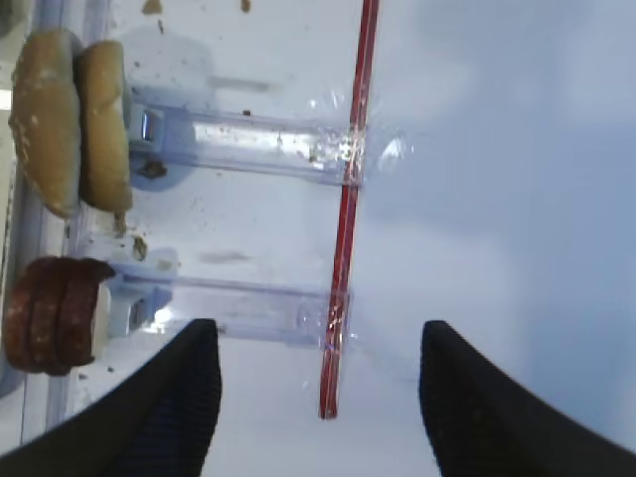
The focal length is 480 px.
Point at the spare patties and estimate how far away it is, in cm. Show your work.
Pixel: (49, 313)
Edges: (40, 372), (69, 258)
Apparent size = √((69 − 40)² + (372 − 258)²) = 118 px
True size ≈ 6.0 cm
Distance = focal length × true size / apparent size = 480 × 6.0 / 118 = 24.4 cm
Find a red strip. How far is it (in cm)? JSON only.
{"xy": [345, 228], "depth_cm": 31.1}
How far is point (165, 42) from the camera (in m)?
0.302
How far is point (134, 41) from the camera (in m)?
0.300
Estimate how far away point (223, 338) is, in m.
0.308
